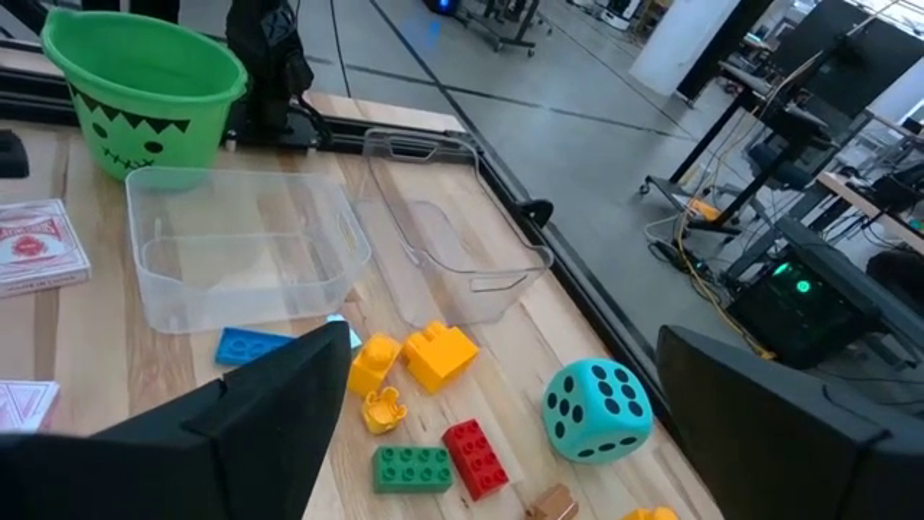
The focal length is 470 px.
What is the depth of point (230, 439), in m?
0.061
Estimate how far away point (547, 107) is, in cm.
447.8
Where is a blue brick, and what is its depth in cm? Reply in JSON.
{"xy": [246, 344], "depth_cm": 41.7}
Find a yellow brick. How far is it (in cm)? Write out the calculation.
Pixel: (380, 351)
Edge pixels: (356, 391), (388, 336)
Apparent span = √((388 − 356)² + (391 − 336)²) = 64 px
True span ≈ 5.9 cm
Depth = focal length × true span ÷ apparent span = 470 × 5.9 ÷ 64 = 43.3 cm
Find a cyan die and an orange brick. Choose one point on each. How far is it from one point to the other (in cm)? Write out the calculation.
Cyan die: pixel (598, 419), depth ≈ 44.5 cm
Orange brick: pixel (441, 351), depth ≈ 48.2 cm
Difference in the image plane ≈ 16.2 cm
Depth difference = 48.2 − 44.5 = 3.7 cm
Distance = √(difference in the image plane² + depth difference²) = √(16.2² + 3.7²) = 16.6 cm
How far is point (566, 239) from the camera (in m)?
2.803
